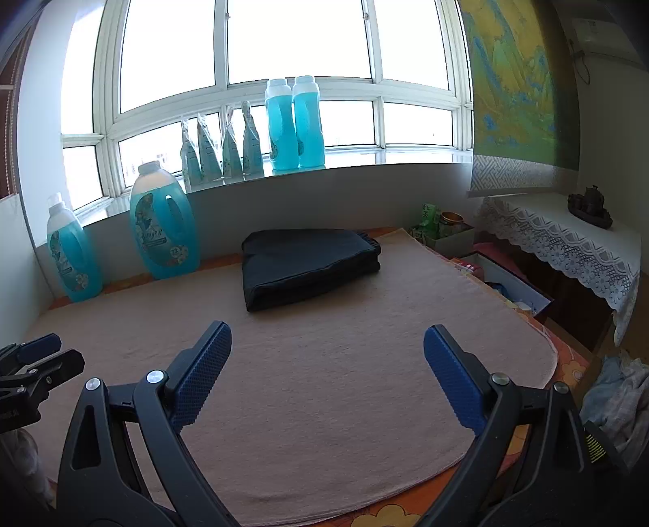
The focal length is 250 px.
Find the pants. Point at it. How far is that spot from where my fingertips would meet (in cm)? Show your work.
Where the fingertips would meet: pixel (326, 325), depth ≈ 12.9 cm
Pants: pixel (310, 268), depth ≈ 42.7 cm
Ahead = object depth − fingertip depth = 42.7 − 12.9 = 29.8 cm
Right of the fingertips ≈ -2.5 cm
Down from the fingertips ≈ -1.7 cm
Straight-line distance = √(ahead² + right² + down²) = √(29.8² + (-2.5)² + (-1.7)²) = 30.0 cm
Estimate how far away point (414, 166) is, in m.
0.688
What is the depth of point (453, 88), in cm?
135.0
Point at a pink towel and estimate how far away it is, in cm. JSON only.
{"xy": [325, 385], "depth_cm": 26.6}
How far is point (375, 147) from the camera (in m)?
1.428
